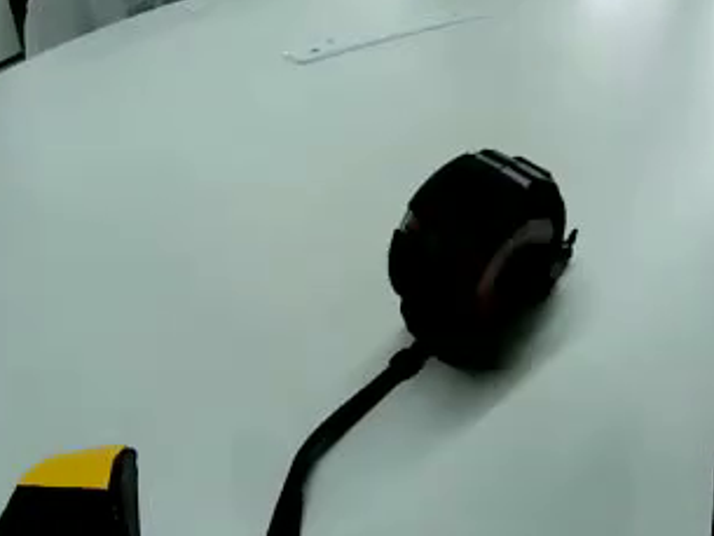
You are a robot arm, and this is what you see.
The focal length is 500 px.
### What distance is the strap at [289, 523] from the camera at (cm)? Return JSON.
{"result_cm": 18.1}

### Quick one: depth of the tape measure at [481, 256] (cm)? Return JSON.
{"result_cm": 18.9}

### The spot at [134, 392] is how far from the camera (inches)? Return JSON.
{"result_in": 9.3}

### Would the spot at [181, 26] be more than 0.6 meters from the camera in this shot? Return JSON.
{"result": true}

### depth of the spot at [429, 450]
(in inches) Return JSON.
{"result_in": 8.0}

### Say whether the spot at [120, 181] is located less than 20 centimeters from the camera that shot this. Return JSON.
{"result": false}

